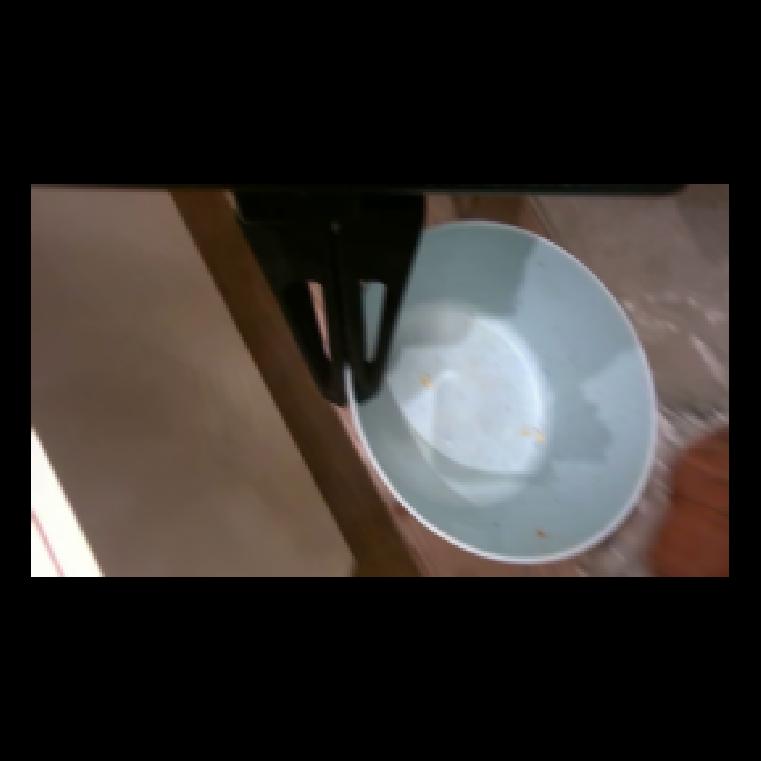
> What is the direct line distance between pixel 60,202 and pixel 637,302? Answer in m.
0.715
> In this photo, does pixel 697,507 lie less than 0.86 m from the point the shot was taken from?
yes
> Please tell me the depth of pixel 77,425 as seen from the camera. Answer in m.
0.198
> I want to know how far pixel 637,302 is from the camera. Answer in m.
0.546
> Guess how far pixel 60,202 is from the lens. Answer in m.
0.277
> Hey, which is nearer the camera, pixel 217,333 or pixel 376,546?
pixel 217,333
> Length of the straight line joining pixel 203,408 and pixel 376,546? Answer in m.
0.410
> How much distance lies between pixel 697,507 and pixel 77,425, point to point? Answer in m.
0.602
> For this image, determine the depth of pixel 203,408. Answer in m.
0.324
